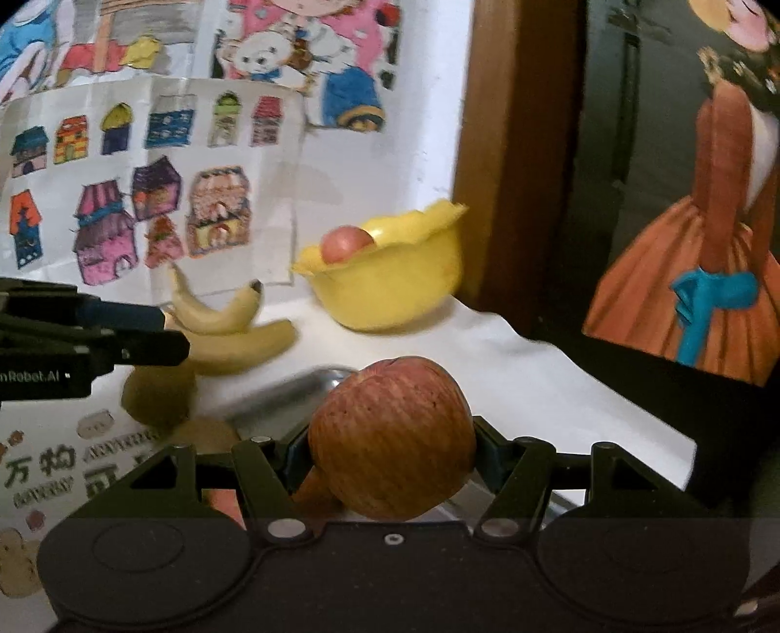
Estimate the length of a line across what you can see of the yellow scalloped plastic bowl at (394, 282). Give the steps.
Real span ≈ 16.6 cm
Edge pixels: (320, 301), (459, 241)
Apparent span = √((459 − 320)² + (301 − 241)²) = 151 px
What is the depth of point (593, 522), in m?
0.052
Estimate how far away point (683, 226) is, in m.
0.522
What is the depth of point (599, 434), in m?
0.304
